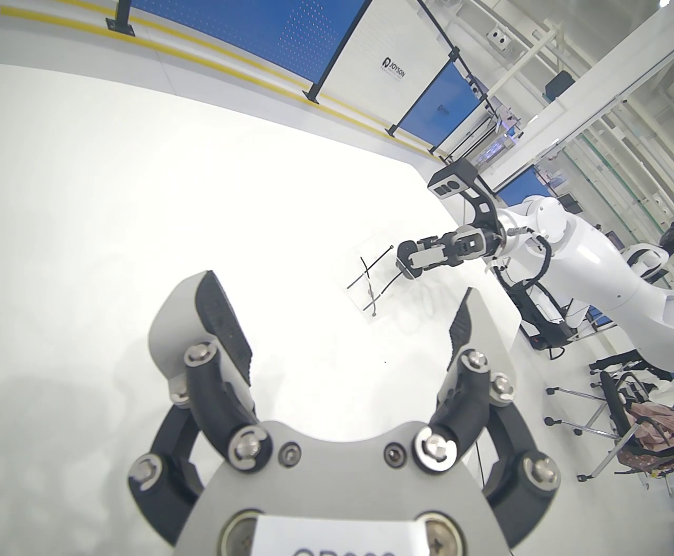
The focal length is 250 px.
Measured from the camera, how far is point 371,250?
41.8 cm

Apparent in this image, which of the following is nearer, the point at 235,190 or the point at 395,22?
the point at 235,190

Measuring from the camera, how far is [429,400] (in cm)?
30.9

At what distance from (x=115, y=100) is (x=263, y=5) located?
2053mm

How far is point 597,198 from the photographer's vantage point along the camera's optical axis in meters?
3.72

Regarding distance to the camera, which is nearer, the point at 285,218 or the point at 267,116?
the point at 285,218

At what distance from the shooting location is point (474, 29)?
11.978 feet

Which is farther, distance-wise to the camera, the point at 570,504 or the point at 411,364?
the point at 570,504

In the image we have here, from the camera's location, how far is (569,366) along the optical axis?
2480 millimetres

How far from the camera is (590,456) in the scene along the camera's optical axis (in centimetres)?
178.5

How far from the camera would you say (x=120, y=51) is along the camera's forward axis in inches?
46.45

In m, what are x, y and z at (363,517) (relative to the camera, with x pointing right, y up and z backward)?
(0.004, -0.048, -0.048)

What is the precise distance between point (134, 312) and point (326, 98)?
9.529 feet

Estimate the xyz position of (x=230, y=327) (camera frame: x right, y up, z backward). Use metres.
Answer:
(-0.042, -0.019, -0.093)

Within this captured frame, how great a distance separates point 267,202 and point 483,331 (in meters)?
0.30

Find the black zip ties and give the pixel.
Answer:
(368,267)

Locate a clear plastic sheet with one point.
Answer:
(363, 311)

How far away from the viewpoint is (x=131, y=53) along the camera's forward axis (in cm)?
122.1

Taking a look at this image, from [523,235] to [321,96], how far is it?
2.71 m
